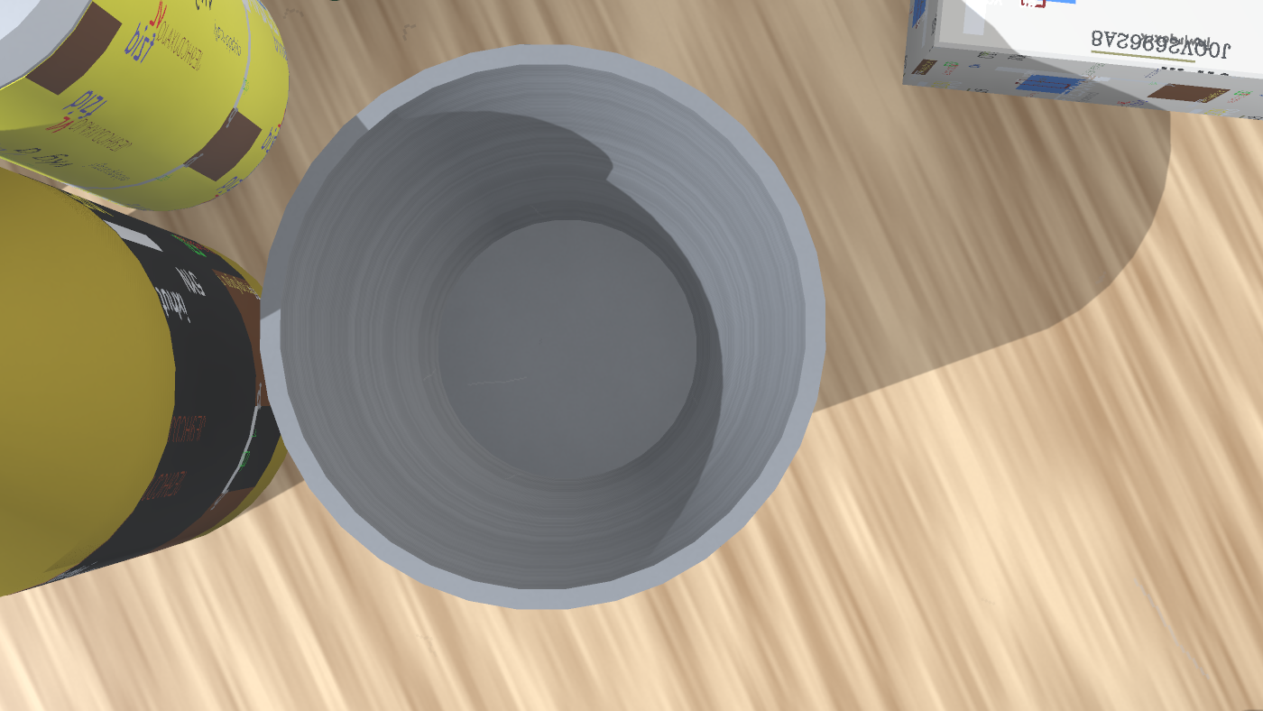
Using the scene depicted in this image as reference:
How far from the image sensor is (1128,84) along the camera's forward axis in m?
0.349

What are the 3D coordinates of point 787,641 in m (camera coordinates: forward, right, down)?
(0.368, 0.032, 0.059)

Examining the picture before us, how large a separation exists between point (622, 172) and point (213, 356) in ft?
0.260

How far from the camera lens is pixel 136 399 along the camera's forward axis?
0.251 m

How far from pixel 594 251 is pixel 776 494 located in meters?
0.062

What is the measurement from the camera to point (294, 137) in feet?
1.219

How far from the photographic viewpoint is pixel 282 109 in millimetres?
364

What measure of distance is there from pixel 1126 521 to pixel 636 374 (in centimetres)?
10.5

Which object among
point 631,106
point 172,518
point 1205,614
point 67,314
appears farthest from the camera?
point 1205,614

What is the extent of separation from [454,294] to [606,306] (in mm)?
31

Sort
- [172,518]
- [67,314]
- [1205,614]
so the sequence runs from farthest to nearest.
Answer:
[1205,614] → [172,518] → [67,314]

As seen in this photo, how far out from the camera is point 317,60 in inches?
14.65

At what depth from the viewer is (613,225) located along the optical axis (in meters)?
0.364

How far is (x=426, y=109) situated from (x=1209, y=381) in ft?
0.602

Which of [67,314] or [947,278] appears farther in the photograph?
[947,278]

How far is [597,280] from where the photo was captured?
0.367 meters

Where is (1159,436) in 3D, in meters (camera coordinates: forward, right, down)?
(0.370, 0.109, 0.017)

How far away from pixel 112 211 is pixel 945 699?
192mm

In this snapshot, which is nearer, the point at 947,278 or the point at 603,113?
the point at 603,113

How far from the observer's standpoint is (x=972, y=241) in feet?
1.217

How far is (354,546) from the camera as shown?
0.369 m

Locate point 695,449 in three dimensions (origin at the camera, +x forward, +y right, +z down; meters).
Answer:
(0.325, 0.012, 0.017)

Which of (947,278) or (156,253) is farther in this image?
(947,278)
